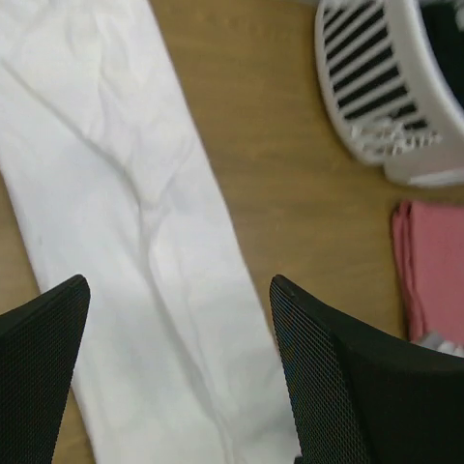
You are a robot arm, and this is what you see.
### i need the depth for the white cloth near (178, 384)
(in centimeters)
approximately 37.4 cm

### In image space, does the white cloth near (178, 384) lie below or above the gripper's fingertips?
below

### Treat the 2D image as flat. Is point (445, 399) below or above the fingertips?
below

